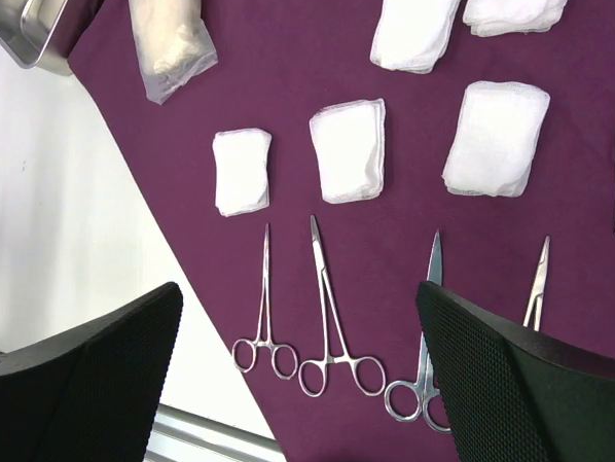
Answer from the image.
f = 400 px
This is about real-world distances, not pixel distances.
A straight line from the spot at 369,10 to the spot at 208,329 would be 29.9 cm long.
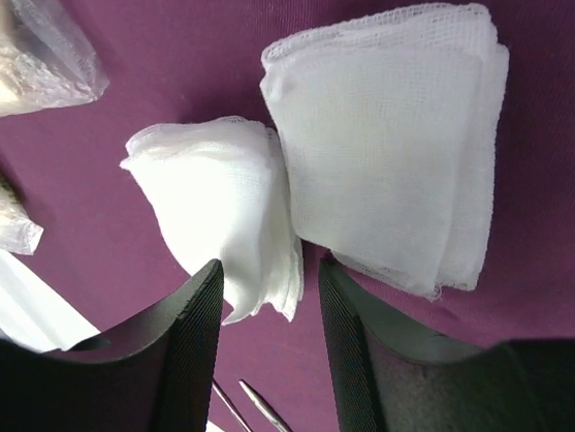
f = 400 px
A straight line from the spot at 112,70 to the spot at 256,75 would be 6.5 cm long.
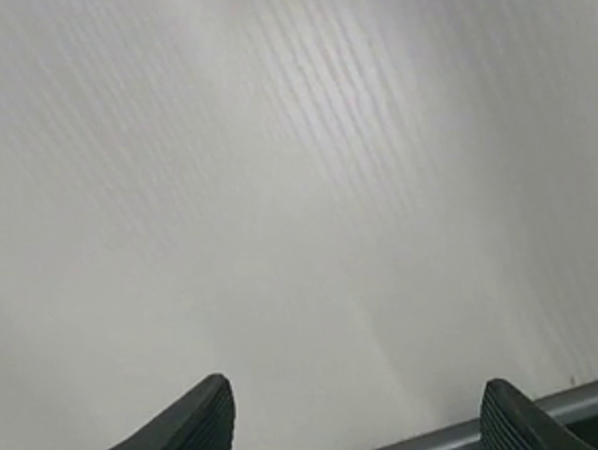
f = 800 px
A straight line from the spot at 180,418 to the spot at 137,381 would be 22.8 cm long.
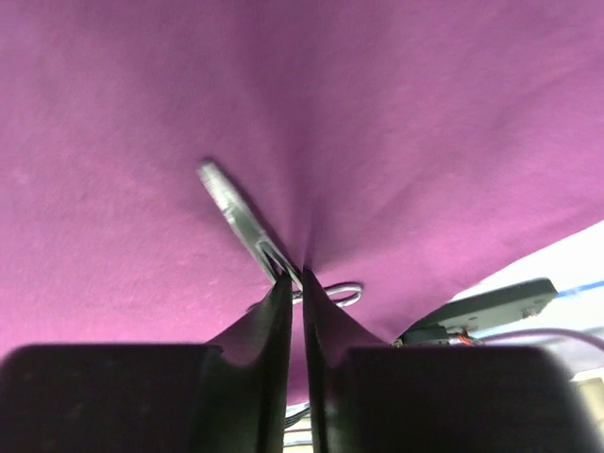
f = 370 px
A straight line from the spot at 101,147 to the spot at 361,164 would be 5.8 cm long.
